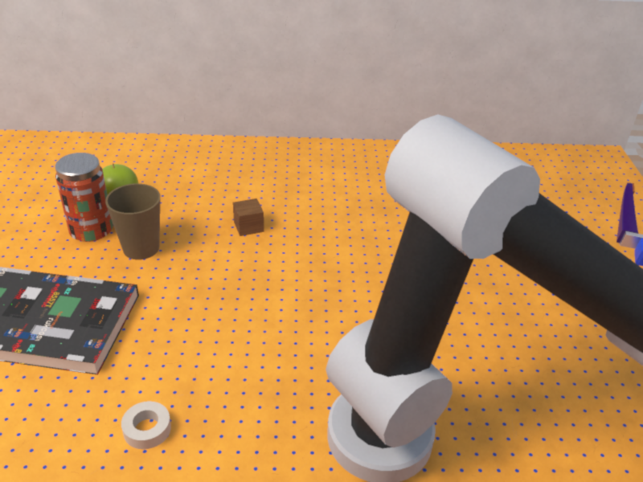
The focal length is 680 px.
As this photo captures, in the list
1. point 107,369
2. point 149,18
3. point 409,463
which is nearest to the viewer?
point 409,463

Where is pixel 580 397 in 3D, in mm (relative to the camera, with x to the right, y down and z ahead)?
(360, 217, 945)

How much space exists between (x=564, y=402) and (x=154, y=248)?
2.232 feet

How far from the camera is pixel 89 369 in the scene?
939mm

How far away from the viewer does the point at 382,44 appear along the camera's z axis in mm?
1350

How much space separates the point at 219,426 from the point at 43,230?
1.751ft

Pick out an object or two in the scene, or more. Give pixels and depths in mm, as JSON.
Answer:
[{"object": "jar", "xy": [83, 196], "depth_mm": 1106}, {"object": "cube", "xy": [248, 217], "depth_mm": 1178}, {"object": "cup", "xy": [137, 225], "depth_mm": 1082}]

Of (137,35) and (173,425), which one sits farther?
(137,35)

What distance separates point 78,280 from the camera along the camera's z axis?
1.05 metres

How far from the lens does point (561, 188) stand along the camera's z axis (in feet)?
4.46

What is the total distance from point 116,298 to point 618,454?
0.73 m

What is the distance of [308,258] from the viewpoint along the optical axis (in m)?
1.16

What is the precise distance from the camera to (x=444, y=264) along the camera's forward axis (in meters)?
0.68

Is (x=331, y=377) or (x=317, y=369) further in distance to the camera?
(x=317, y=369)

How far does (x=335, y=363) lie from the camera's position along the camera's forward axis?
0.80 meters

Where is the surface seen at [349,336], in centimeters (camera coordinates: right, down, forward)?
(3.3, 11.3, 80.2)

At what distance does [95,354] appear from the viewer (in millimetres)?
939

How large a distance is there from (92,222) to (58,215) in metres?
0.12
